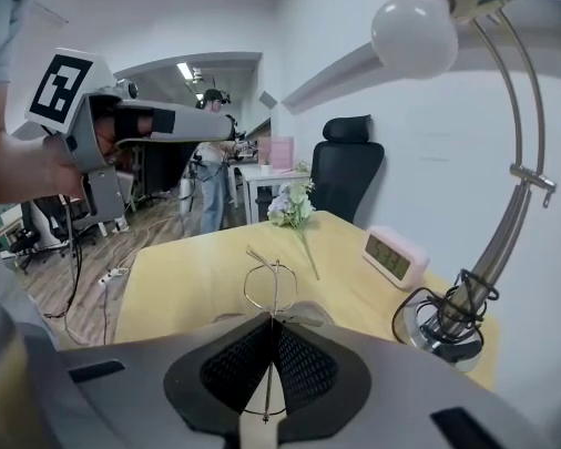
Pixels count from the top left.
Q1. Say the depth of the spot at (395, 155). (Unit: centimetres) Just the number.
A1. 70.5

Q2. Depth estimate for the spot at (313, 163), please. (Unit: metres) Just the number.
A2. 1.149

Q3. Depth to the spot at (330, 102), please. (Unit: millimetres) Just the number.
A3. 1091

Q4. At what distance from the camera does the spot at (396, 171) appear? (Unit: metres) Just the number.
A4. 0.718

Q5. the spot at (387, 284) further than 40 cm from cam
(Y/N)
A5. N

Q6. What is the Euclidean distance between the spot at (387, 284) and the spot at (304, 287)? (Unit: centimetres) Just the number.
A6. 15.9

